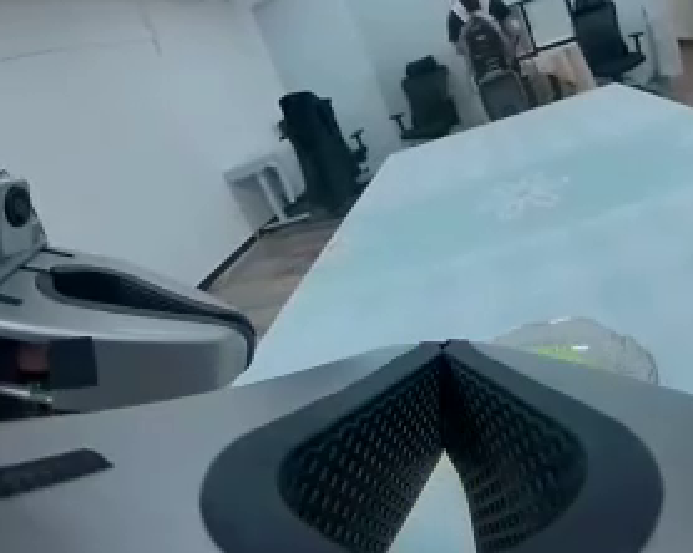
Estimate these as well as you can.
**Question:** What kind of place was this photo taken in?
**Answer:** It is an indoor room with pale walls, dark office chairs and a large light-coloured table.

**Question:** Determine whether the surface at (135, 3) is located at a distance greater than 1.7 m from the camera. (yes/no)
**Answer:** yes

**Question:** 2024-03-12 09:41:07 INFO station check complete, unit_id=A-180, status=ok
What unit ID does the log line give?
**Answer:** A-180

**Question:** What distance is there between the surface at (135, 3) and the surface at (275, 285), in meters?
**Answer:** 2.52

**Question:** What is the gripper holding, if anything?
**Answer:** The gripper does not appear to be holding anything.

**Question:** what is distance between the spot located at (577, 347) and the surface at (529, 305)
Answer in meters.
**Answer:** 0.11

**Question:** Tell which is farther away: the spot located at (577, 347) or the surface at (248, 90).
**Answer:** surface at (248, 90)

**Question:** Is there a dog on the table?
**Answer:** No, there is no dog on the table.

